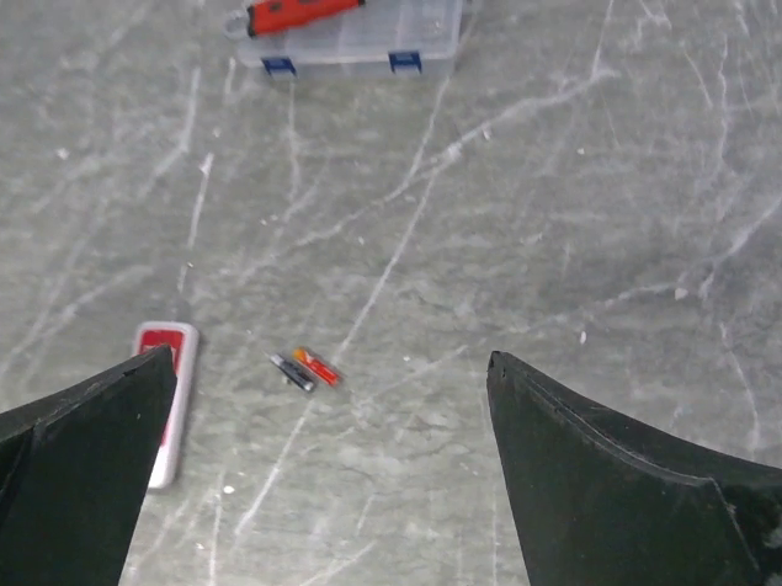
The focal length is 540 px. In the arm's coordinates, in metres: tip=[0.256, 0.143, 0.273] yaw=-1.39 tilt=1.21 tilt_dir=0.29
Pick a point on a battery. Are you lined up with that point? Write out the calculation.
Battery: pixel (290, 368)
Spot straight below the gripper: (439, 430)
Error right in the picture ≈ -0.114 m
Error up in the picture ≈ 0.049 m
Picture right, in the arm's axes = (cos(yaw), sin(yaw)) = (cos(-1.39), sin(-1.39)) = (0.180, -0.984)
Picture up, in the arm's axes = (-sin(yaw), cos(yaw)) = (0.984, 0.180)
Move = error right × picture right + error up × picture up = -0.114 × (0.180, -0.984) + 0.049 × (0.984, 0.180) = (0.028, 0.121) m
Target = tip + move = (0.256, 0.143) + (0.028, 0.121) = (0.284, 0.264) m
Distance to move = √(0.028² + 0.121²) = 0.124 m
Lined up (within 0.02 m)? 0.124 ≥ 0.02, so no
